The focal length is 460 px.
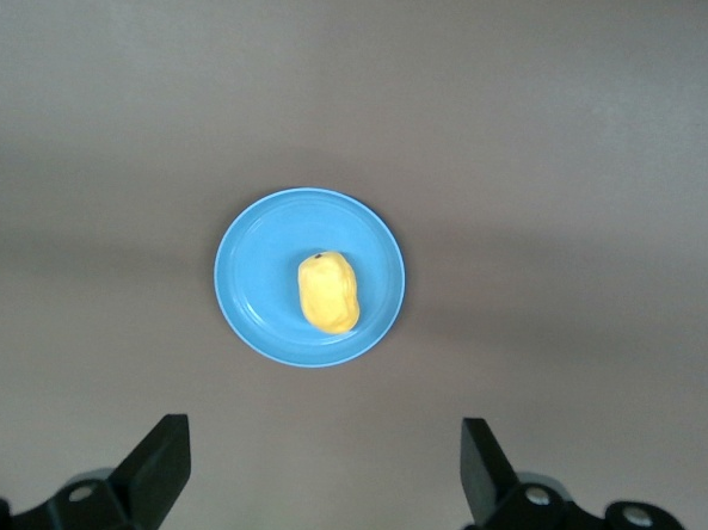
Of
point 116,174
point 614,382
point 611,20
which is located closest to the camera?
point 611,20

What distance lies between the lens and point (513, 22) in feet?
1.406

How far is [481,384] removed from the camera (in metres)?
0.539

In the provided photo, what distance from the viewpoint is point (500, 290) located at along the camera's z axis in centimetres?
50.6

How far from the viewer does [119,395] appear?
55.4cm

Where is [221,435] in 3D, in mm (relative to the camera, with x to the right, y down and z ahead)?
(-162, 209, 569)

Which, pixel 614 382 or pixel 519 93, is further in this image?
pixel 614 382

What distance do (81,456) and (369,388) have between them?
37.4cm

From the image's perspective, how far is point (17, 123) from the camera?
1.520 ft

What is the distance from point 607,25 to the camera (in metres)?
0.428

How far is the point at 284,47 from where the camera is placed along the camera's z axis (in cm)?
43.9

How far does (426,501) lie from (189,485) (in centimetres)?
30.5

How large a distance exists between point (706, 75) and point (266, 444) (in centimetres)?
62.0

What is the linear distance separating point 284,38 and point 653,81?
0.361m

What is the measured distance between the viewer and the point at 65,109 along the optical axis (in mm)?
459

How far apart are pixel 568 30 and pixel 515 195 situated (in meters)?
0.162

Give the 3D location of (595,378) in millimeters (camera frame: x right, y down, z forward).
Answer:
(281, 133, 534)

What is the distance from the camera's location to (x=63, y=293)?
517 millimetres

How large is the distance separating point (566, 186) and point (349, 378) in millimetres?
319

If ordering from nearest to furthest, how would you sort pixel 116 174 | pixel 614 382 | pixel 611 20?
pixel 611 20 < pixel 116 174 < pixel 614 382

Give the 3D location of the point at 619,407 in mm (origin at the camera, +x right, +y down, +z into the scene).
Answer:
(316, 170, 543)

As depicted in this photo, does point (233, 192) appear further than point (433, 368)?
No

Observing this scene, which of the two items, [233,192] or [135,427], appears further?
[135,427]
